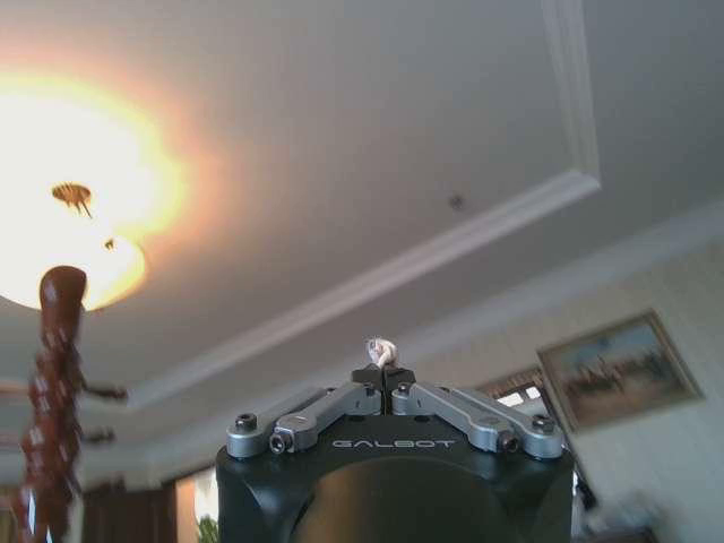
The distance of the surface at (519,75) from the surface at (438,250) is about 1.2 meters.
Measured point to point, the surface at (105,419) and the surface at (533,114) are 4.1 meters apart.
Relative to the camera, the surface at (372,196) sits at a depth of 2.3 meters.
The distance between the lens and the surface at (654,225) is 3.0 meters.
